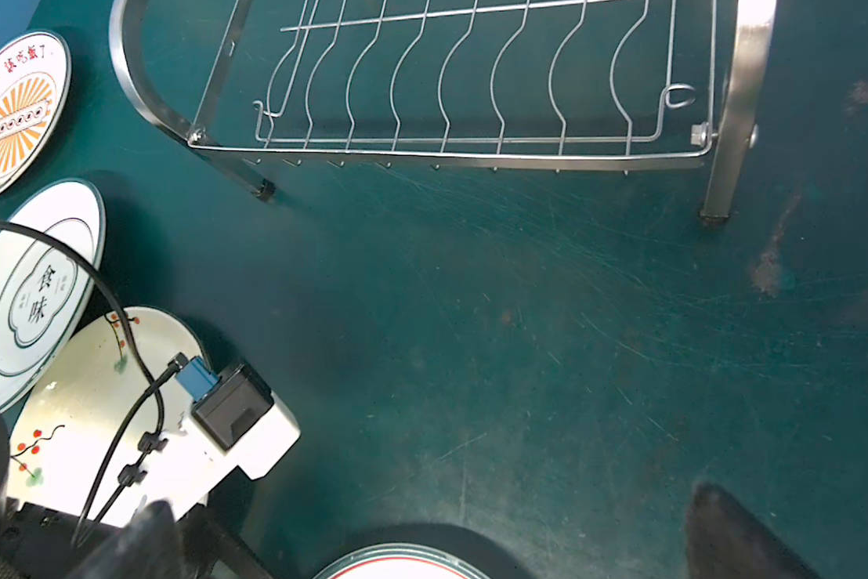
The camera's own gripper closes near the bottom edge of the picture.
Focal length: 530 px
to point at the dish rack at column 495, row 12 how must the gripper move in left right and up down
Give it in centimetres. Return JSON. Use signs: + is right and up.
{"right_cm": 6.2, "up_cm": 4.2}
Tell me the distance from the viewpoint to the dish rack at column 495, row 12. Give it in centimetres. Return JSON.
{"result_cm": 38.6}
